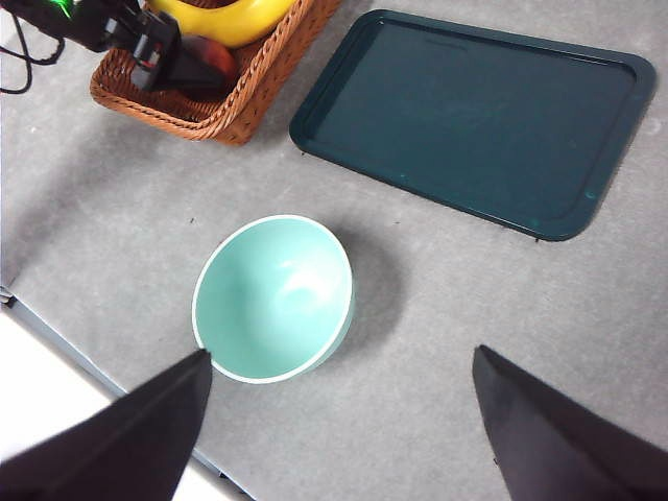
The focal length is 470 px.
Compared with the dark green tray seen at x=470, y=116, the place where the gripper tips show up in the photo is lower.
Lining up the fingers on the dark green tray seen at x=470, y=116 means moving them 0.10 m to the right and 0.03 m up.
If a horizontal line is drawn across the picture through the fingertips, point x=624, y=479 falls below it.
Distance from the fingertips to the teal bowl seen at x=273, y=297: 0.26 m.
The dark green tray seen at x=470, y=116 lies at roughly 0.39 m from the camera.
